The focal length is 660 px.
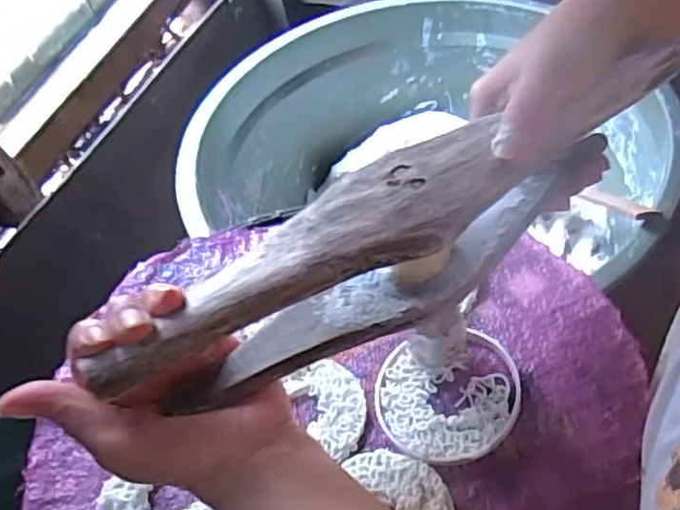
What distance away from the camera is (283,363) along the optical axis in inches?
12.65

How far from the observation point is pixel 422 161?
0.311 meters

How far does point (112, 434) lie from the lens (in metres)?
0.295

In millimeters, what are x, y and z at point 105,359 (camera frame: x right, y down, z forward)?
(-95, 44, 284)

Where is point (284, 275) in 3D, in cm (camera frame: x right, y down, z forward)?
(-2.2, 0.9, 28.9)

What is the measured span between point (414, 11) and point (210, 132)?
0.247 metres

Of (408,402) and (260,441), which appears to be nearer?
(260,441)

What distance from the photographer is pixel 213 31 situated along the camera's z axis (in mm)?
758

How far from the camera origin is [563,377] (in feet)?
1.250

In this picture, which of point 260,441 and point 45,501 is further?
point 45,501

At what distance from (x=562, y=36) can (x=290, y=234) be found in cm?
15.9

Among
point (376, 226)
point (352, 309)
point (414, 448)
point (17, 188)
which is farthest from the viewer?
point (17, 188)

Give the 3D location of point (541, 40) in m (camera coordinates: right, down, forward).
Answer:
(0.097, -0.102, 0.319)

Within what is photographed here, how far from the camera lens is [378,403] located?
0.393m

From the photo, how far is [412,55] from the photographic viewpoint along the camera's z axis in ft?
2.386

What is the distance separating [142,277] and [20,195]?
0.229m

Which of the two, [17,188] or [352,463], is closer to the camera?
[352,463]

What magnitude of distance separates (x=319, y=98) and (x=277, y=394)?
457mm

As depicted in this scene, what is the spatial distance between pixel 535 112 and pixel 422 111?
0.471 metres

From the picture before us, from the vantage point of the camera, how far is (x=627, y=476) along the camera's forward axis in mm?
335

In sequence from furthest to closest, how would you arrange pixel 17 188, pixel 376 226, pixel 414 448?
pixel 17 188, pixel 414 448, pixel 376 226

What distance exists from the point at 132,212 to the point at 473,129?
428 mm

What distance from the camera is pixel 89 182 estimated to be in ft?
2.056
